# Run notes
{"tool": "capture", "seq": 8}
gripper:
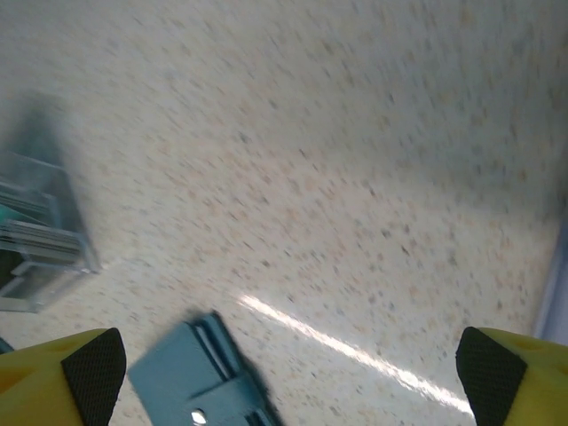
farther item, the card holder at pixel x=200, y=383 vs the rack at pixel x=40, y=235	the rack
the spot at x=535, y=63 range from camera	0.139 meters
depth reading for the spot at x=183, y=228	0.230 meters
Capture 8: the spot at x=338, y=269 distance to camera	0.183 meters
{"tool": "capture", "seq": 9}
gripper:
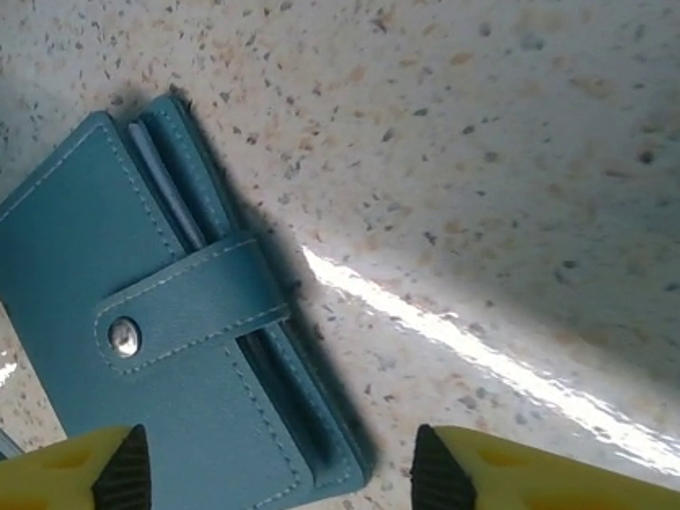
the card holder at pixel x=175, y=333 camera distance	0.146 meters
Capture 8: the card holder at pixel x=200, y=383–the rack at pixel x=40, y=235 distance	0.156 meters
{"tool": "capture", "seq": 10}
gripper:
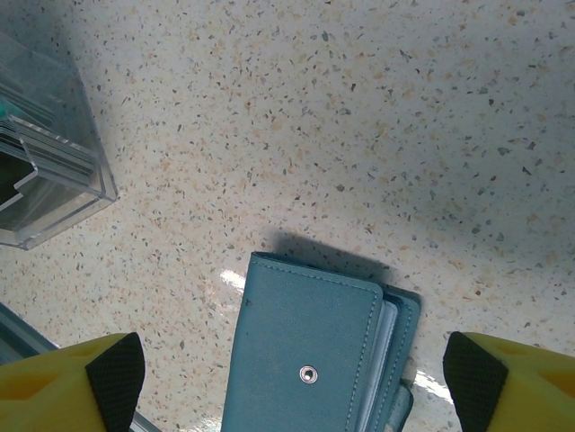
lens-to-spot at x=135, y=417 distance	0.237 meters
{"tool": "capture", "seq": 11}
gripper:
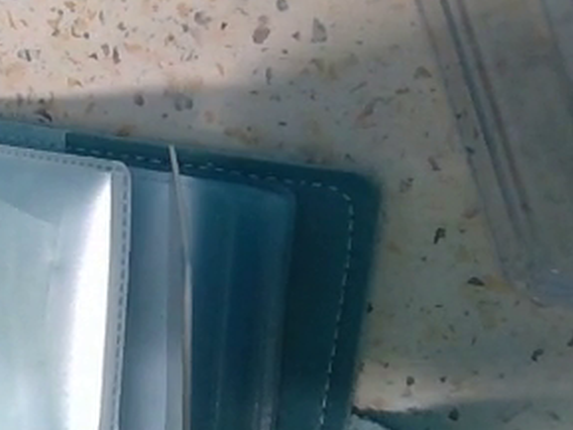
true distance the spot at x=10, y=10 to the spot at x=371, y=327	0.090 meters
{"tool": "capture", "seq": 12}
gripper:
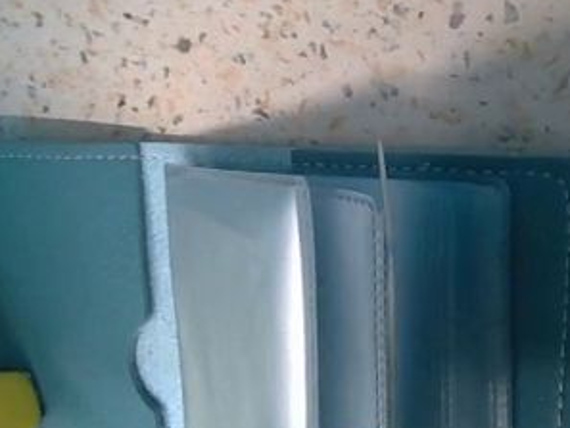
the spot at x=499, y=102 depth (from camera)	0.127 meters
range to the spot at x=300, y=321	0.132 meters
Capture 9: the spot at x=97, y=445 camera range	0.081 meters
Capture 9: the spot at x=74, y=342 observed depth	0.164 meters
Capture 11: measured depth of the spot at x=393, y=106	0.126 meters
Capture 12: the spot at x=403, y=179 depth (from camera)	0.126 meters
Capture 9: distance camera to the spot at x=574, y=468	0.079 meters
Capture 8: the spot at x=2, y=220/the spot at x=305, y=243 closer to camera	the spot at x=305, y=243
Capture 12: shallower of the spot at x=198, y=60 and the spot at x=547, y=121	the spot at x=547, y=121
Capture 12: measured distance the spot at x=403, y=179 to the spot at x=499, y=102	0.022 meters
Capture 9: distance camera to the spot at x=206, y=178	0.148 meters
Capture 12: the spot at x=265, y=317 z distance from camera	0.139 meters
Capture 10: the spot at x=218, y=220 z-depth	0.202 meters
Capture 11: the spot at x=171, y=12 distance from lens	0.135 meters
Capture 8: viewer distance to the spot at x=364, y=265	0.176 meters
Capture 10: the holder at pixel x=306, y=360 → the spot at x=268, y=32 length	0.167 meters
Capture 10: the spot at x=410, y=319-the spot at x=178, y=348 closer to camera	the spot at x=410, y=319
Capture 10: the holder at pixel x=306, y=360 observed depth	0.168 meters
